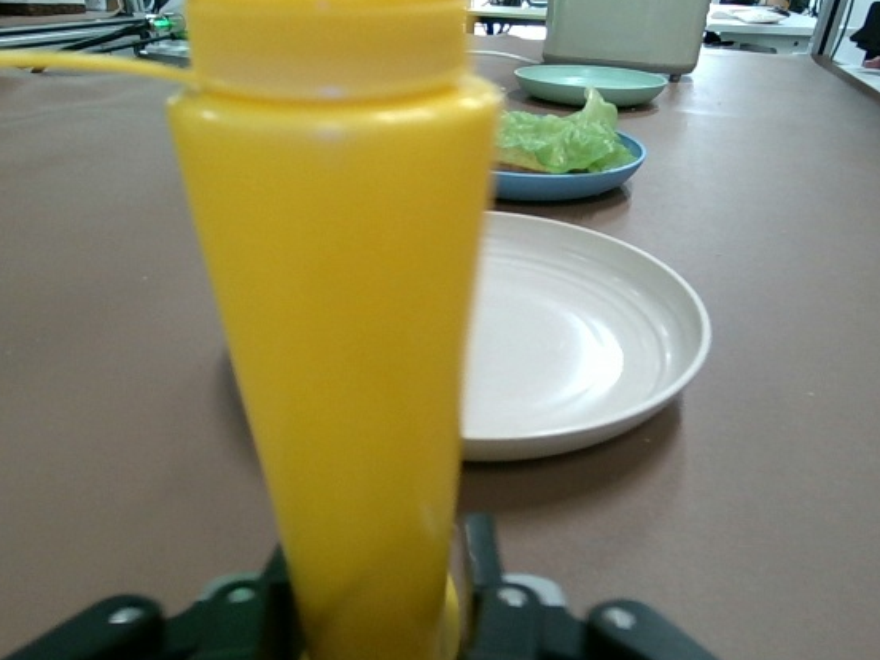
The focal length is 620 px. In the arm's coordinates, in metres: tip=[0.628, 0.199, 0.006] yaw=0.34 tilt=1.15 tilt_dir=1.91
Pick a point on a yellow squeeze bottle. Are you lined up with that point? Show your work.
Yellow squeeze bottle: at (334, 123)
Where the gripper would land if lowered straight down: (398, 585)
Error right in the picture ~ -0.002 m
Error up in the picture ~ -0.039 m (measured in the arm's xy plane; from this camera angle, the point appears above the landing spot)
Picture right, in the arm's axes = (cos(yaw), sin(yaw)) = (cos(0.34), sin(0.34)) = (0.943, 0.333)
Picture up, in the arm's axes = (-sin(yaw), cos(yaw)) = (-0.333, 0.943)
Move = error right * picture right + error up * picture up = -0.002 * (0.943, 0.333) + (-0.039) * (-0.333, 0.943) = (0.011, -0.037) m
Goal = tip + move = (0.628, 0.199) + (0.011, -0.037) = (0.639, 0.162) m
Length of the move = sqrt(0.011**2 + (-0.037)**2) = 0.039 m
Lined up (within 0.02 m)? 0.039 >= 0.02, so no
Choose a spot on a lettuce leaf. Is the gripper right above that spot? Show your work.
Lettuce leaf: at (580, 142)
Where the gripper would land if lowered straight down: (398, 585)
Error right in the picture ~ 0.118 m
Error up in the picture ~ 0.341 m
Picture right, in the arm's axes = (cos(yaw), sin(yaw)) = (cos(0.34), sin(0.34)) = (0.943, 0.333)
Picture up, in the arm's axes = (-sin(yaw), cos(yaw)) = (-0.333, 0.943)
Move = error right * picture right + error up * picture up = 0.118 * (0.943, 0.333) + 0.341 * (-0.333, 0.943) = (-0.002, 0.361) m
Goal = tip + move = (0.628, 0.199) + (-0.002, 0.361) = (0.626, 0.560) m
Length of the move = sqrt((-0.002)**2 + 0.361**2) = 0.361 m
Lined up (within 0.02 m)? 0.361 >= 0.02, so no
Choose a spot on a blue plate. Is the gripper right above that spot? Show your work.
Blue plate: at (519, 186)
Where the gripper would land if lowered straight down: (398, 585)
Error right in the picture ~ 0.071 m
Error up in the picture ~ 0.305 m
Picture right, in the arm's axes = (cos(yaw), sin(yaw)) = (cos(0.34), sin(0.34)) = (0.943, 0.333)
Picture up, in the arm's axes = (-sin(yaw), cos(yaw)) = (-0.333, 0.943)
Move = error right * picture right + error up * picture up = 0.071 * (0.943, 0.333) + 0.305 * (-0.333, 0.943) = (-0.035, 0.311) m
Goal = tip + move = (0.628, 0.199) + (-0.035, 0.311) = (0.593, 0.510) m
Length of the move = sqrt((-0.035)**2 + 0.311**2) = 0.313 m
Lined up (within 0.02 m)? 0.313 >= 0.02, so no
